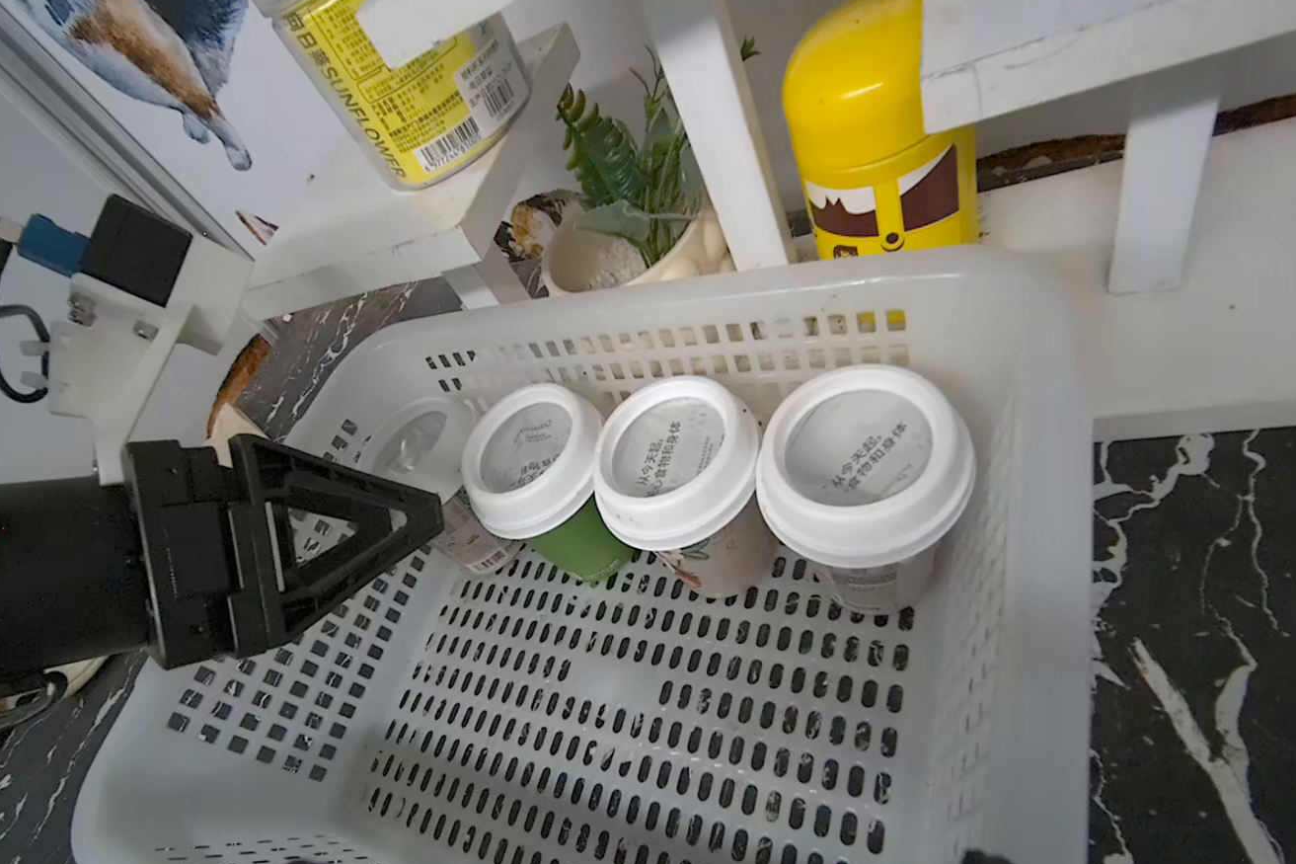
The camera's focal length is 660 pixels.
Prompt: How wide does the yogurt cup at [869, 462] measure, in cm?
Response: 6.8 cm

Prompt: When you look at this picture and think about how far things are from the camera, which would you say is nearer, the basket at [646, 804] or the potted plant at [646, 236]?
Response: the basket

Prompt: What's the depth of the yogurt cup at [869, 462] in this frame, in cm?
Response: 23.5 cm

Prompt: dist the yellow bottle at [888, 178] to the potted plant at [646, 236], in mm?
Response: 115 mm

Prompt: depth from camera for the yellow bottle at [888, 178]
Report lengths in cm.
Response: 27.0 cm

